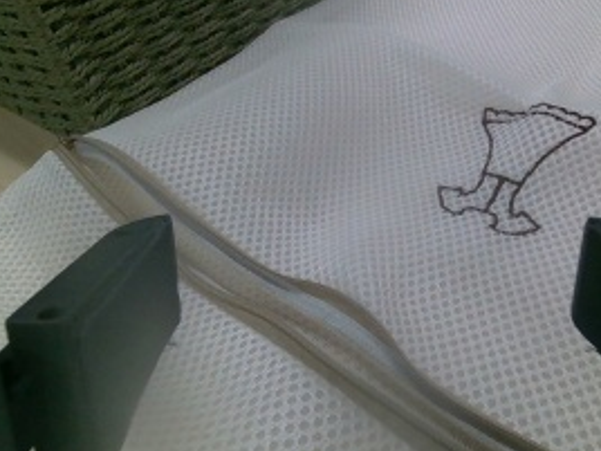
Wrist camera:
spatial distance the zipper @ 306,310 to the spot at 211,447 = 5 cm.
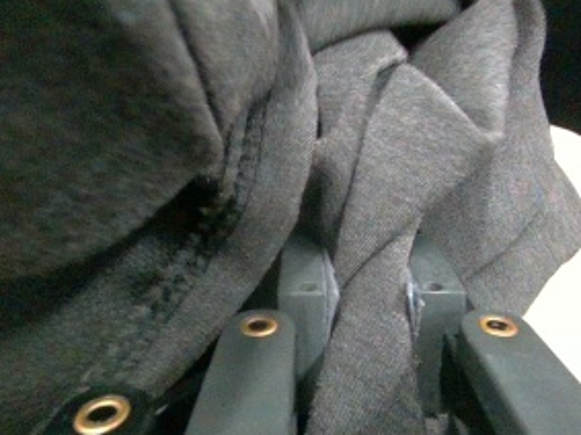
spatial distance the garment @ 368,187 to the spot at 376,415 = 4 cm.
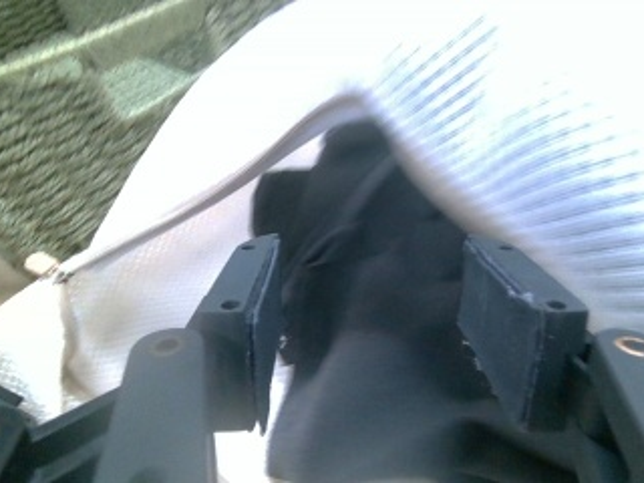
spatial distance the spot at 21,174 to the spot at 27,47 = 40 cm.
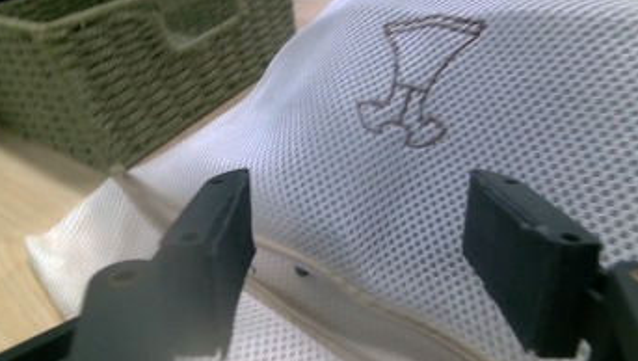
spatial distance the spot at 211,47 to the bag @ 449,118 = 25 cm.
